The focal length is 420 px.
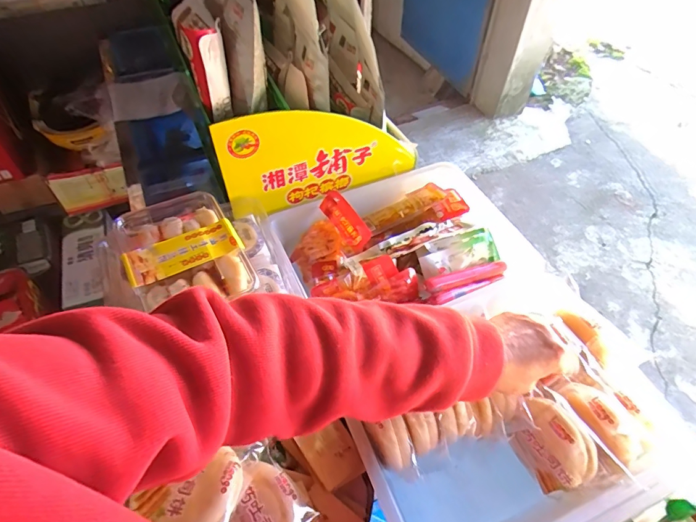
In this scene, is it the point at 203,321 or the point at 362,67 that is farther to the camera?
the point at 362,67

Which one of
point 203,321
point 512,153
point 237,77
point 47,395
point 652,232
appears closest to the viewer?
point 47,395

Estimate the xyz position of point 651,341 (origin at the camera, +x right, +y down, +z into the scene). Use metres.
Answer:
(1.284, 0.341, 1.757)

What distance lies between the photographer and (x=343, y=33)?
0.729 meters

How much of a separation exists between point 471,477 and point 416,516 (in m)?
0.081

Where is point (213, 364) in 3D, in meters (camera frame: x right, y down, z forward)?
(-0.075, 0.057, 0.230)

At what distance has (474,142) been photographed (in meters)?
2.663

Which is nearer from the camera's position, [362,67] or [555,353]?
[555,353]

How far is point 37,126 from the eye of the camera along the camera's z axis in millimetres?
1236

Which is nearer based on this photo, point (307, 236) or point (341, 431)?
point (341, 431)

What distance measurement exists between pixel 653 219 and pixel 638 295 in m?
0.674

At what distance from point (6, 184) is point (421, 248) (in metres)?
1.484

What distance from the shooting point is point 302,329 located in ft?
0.926

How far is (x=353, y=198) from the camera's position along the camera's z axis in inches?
26.33

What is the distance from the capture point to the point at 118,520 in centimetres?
17.0

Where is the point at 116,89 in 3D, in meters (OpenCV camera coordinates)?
(-0.533, -0.394, 0.954)

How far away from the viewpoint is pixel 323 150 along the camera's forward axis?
0.579 metres

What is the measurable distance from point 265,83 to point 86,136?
3.482 ft

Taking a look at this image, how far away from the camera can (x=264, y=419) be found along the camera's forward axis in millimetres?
272

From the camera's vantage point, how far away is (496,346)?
36.1 centimetres

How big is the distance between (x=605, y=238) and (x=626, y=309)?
471mm

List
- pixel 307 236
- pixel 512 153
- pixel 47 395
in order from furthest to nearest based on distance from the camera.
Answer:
1. pixel 512 153
2. pixel 307 236
3. pixel 47 395

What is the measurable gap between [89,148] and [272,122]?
1.049 metres
